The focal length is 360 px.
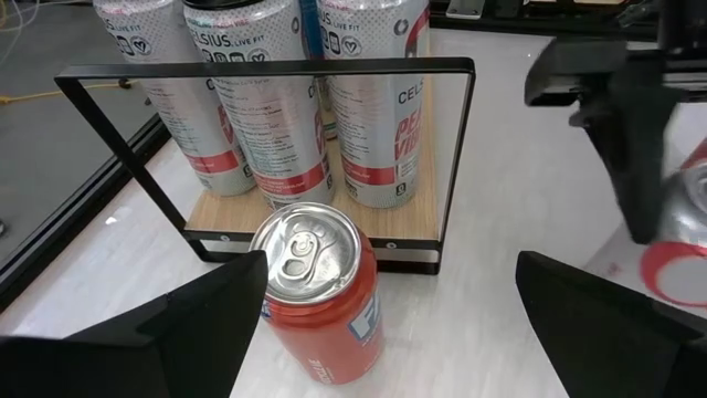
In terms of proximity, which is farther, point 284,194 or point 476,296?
point 476,296

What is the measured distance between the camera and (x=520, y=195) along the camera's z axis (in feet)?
1.078

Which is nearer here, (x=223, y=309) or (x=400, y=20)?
(x=223, y=309)

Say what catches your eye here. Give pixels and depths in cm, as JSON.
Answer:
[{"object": "upright orange Fanta can", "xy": [323, 290], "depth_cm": 15.2}]

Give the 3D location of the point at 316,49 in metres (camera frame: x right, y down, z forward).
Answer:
(-0.023, -0.087, 0.202)

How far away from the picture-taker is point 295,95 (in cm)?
19.9

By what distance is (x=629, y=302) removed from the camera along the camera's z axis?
0.070m

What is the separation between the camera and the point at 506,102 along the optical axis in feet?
1.362

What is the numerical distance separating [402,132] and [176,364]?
7.02 inches

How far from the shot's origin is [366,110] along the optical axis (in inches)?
7.93

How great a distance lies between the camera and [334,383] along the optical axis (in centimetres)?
22.7

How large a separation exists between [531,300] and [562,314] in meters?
0.013

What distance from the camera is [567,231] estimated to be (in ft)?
0.983

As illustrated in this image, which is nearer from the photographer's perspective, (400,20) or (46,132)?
(400,20)

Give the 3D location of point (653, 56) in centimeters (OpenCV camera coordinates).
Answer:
(13.8, -6.8, 16.4)

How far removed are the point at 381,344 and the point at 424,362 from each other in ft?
0.111

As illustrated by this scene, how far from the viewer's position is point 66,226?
0.337 m

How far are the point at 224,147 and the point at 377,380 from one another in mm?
193
